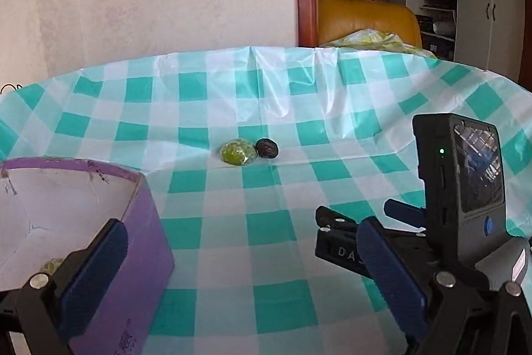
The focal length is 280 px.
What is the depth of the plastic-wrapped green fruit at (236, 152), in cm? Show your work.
Actual span ≈ 5.7 cm
Edges: (222, 160), (252, 145)
Span in pixels = sqrt((252 - 222)^2 + (160 - 145)^2) = 34 px
Distance = focal length * actual span / span in pixels = 280 * 5.7 / 34 = 46.9 cm
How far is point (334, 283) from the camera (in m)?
0.252
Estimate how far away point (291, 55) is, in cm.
55.3
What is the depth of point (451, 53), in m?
2.093
